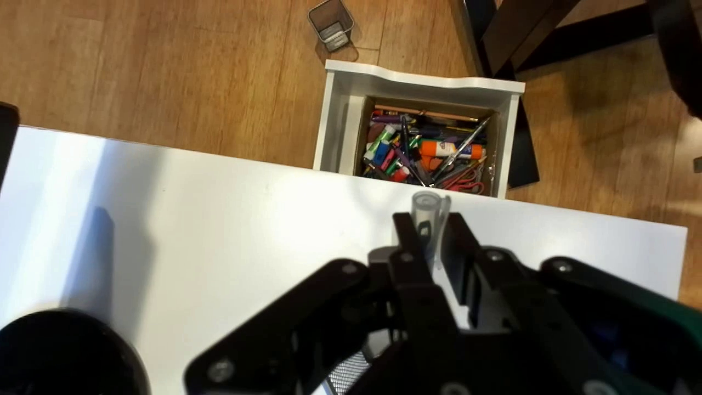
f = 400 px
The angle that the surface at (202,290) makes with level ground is 0°.
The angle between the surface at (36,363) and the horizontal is 2°.
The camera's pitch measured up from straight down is 5°.
